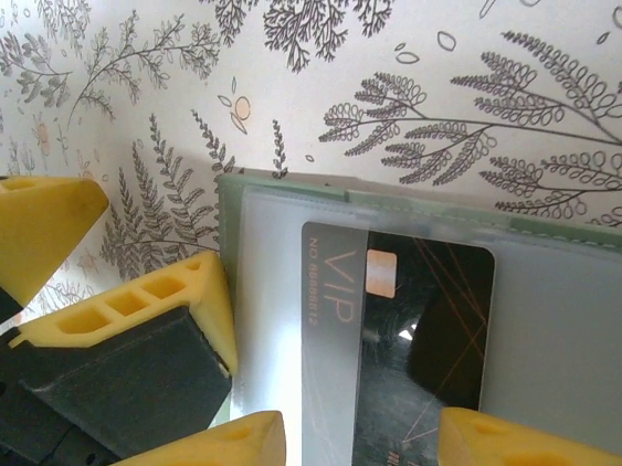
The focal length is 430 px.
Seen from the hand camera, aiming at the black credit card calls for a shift up.
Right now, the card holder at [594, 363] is 5 cm from the gripper tips.
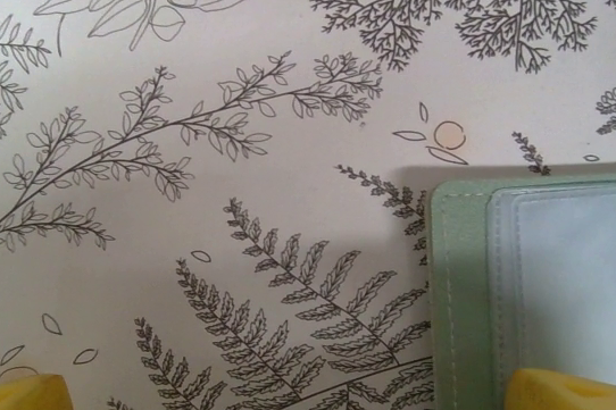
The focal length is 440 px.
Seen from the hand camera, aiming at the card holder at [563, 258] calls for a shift up.
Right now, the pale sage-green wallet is 6 cm from the gripper tips.
